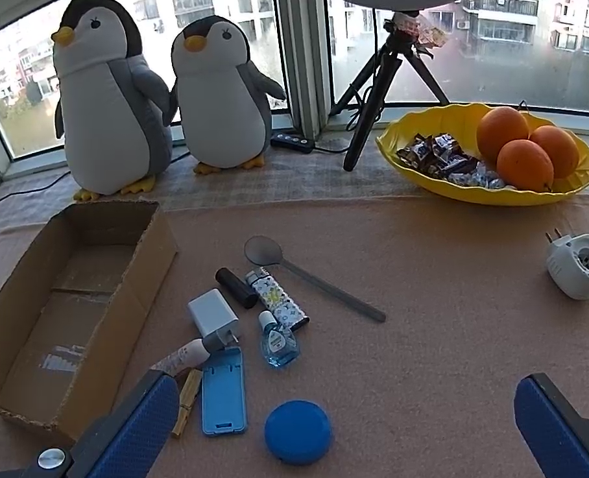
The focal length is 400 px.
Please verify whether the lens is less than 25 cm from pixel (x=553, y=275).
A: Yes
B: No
B
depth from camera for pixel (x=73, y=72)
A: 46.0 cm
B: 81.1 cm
A
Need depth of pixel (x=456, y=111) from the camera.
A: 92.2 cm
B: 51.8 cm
B
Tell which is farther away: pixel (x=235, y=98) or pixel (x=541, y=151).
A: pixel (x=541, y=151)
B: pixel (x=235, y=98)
B
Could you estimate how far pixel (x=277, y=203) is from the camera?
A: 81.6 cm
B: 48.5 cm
B
